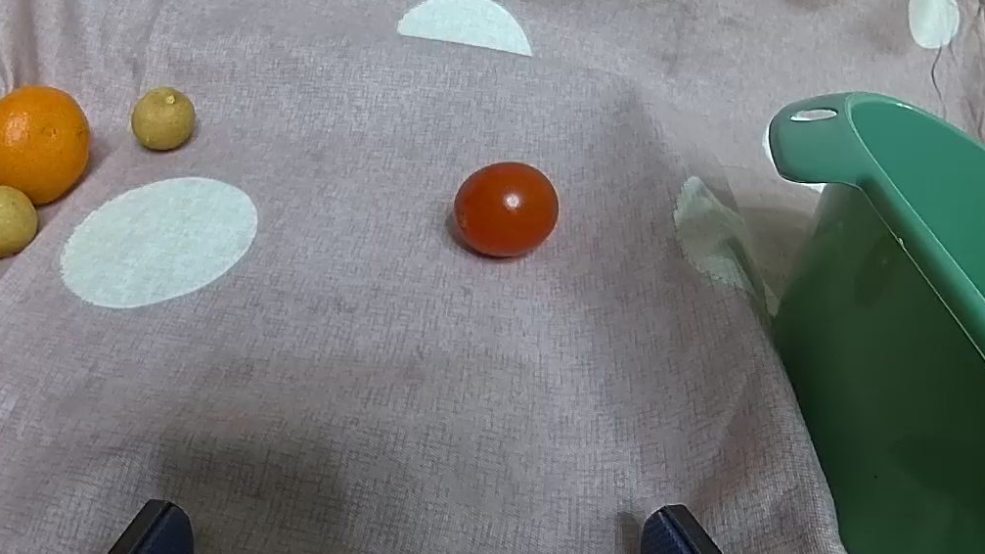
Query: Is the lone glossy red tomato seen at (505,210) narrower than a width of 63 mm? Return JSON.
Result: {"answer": true}
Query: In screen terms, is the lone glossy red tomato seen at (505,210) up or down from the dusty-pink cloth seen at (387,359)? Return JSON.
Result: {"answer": "up"}
